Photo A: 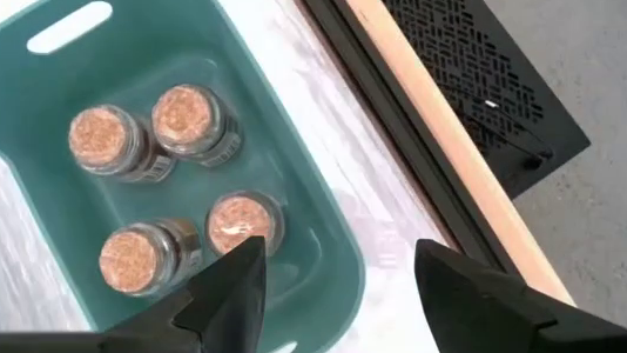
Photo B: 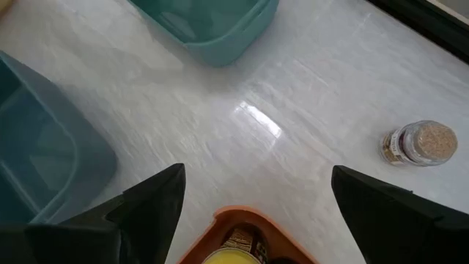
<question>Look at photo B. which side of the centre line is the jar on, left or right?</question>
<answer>right</answer>
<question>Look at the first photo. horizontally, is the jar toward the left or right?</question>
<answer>left</answer>
